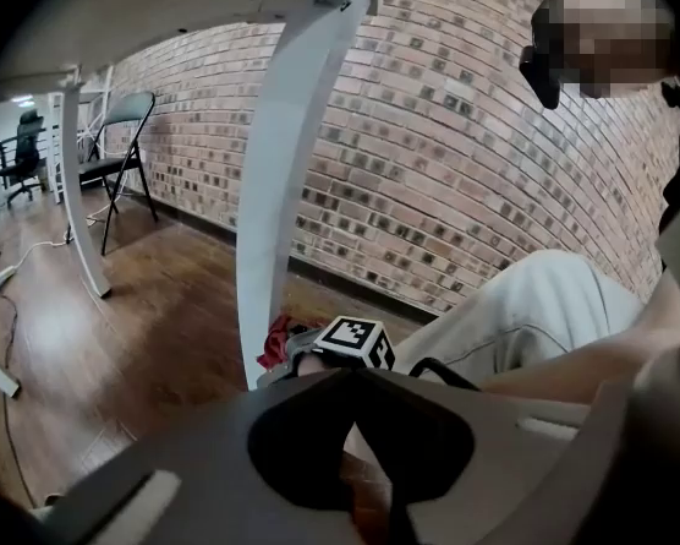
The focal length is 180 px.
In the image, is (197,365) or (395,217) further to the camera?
(395,217)

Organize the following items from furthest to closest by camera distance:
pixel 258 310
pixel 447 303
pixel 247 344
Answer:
pixel 447 303
pixel 247 344
pixel 258 310

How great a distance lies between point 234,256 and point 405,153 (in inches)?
34.64

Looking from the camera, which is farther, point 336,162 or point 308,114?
point 336,162

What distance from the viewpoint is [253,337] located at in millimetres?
280

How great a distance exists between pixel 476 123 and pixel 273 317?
0.812 meters

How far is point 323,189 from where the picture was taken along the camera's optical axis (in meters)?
0.687

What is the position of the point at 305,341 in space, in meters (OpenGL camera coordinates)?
(-0.043, -0.083, -0.217)

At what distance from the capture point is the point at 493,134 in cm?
42.5

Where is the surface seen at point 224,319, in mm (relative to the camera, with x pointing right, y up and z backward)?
(-402, -159, -579)

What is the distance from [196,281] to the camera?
2.188ft

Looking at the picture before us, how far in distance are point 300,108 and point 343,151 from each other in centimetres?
56.8

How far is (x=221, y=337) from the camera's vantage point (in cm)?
52.1

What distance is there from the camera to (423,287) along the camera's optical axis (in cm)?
76.1

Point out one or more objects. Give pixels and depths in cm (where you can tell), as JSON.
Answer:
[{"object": "black folding chair", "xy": [127, 131]}, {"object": "red-brick wall", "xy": [444, 156], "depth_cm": 51.7}, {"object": "white table leg", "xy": [279, 180], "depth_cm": 15.7}]

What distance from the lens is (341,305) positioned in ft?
2.670

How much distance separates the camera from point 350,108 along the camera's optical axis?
524 mm

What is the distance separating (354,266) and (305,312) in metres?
0.287
